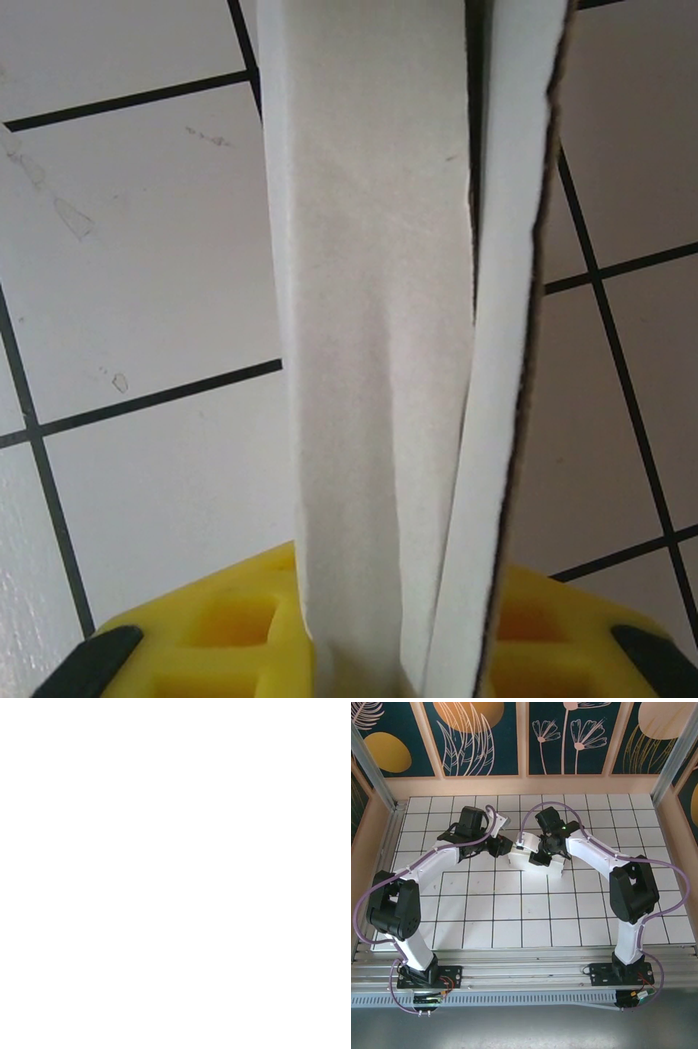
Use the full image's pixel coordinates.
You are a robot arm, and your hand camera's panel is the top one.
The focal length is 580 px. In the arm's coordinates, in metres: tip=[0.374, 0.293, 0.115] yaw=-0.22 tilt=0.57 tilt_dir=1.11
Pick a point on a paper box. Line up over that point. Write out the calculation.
Paper box: at (361, 292)
Going straight down, the gripper lands at: (373, 566)
Error right in the picture: about -0.007 m
Error up in the picture: about 0.038 m
Picture right, in the arm's axes = (cos(yaw), sin(yaw)) = (cos(-0.22), sin(-0.22)) = (0.976, -0.218)
Picture up, in the arm's axes = (-sin(yaw), cos(yaw)) = (0.218, 0.976)
Move = error right * picture right + error up * picture up = -0.007 * (0.976, -0.218) + 0.038 * (0.218, 0.976) = (0.001, 0.039) m
Target = tip + move = (0.374, 0.293) + (0.001, 0.039) = (0.375, 0.332) m
Distance to move = sqrt(0.001^2 + 0.039^2) = 0.039 m
Lined up to begin with (within 0.02 m)? 0.039 >= 0.02, so no
